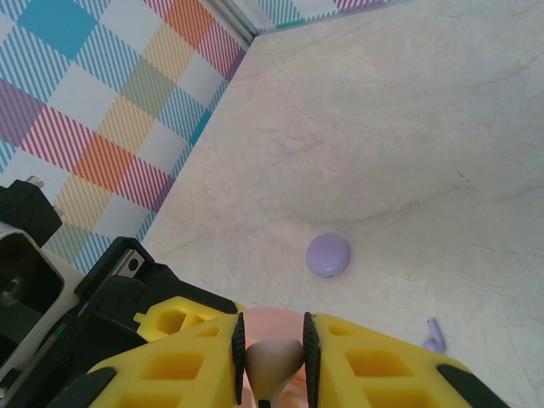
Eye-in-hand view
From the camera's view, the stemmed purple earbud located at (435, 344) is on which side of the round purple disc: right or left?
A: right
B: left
A
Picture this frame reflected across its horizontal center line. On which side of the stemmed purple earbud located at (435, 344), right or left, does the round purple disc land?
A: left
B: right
A
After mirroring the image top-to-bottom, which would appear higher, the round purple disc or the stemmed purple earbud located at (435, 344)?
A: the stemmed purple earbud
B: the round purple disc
A
